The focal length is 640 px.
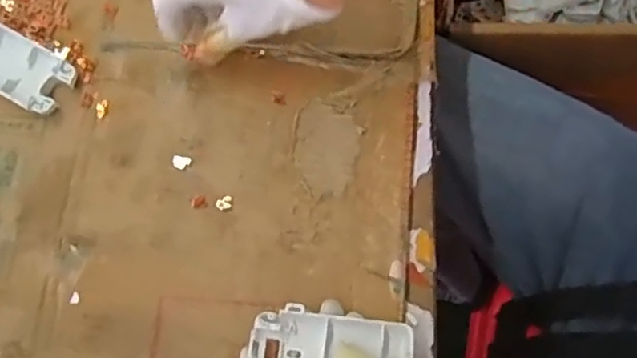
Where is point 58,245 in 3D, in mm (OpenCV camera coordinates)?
(-175, 45, 434)

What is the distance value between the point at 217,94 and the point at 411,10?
0.16 m

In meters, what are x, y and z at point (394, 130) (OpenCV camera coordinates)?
(0.053, -0.034, 0.442)

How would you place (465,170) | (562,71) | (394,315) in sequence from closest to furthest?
(394,315) < (465,170) < (562,71)

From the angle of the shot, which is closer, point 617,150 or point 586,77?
point 617,150

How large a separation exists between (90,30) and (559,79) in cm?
45.5

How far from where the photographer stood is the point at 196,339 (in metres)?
0.41

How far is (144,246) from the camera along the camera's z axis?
42.8cm

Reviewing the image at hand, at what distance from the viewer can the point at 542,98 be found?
0.55 metres

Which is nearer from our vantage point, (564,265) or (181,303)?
(181,303)

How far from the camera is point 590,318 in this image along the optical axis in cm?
50.8

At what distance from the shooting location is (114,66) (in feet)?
1.55

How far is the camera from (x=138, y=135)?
1.488ft

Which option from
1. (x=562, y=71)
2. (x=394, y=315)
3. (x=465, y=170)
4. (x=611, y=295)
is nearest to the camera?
(x=394, y=315)

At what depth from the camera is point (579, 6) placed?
80.1cm

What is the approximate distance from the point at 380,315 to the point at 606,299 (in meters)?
0.21

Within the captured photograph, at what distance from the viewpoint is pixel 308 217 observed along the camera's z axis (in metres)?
0.43

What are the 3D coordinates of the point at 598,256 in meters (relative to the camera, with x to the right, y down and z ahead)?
(0.227, 0.063, 0.513)

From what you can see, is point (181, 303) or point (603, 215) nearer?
point (181, 303)

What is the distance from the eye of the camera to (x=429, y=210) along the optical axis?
430mm

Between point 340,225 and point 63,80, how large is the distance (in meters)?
0.23

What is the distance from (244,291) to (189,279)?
3.8 centimetres

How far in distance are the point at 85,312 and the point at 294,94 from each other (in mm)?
203
